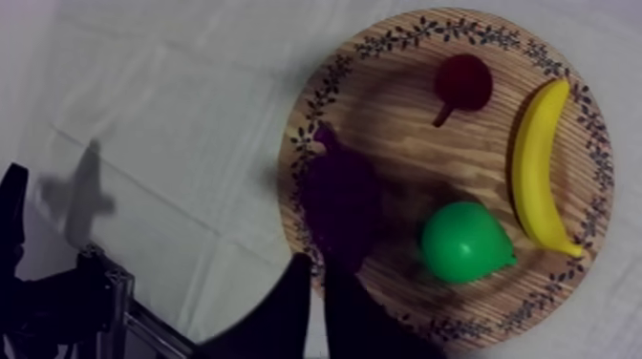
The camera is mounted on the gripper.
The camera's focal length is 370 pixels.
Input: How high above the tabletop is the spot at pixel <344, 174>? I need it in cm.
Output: 4.2
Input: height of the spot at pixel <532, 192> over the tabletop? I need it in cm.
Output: 3.5
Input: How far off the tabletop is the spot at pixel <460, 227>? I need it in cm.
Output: 6.0
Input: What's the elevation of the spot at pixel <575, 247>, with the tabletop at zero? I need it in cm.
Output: 2.1
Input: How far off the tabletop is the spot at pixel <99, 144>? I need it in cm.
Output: 0.0
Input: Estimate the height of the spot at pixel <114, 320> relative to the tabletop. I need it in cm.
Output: 2.5
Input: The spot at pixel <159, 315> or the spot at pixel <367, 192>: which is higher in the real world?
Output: spot at pixel <367, 192>
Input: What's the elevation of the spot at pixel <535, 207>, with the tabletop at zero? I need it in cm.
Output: 3.3
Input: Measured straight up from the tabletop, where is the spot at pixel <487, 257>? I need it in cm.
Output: 5.7
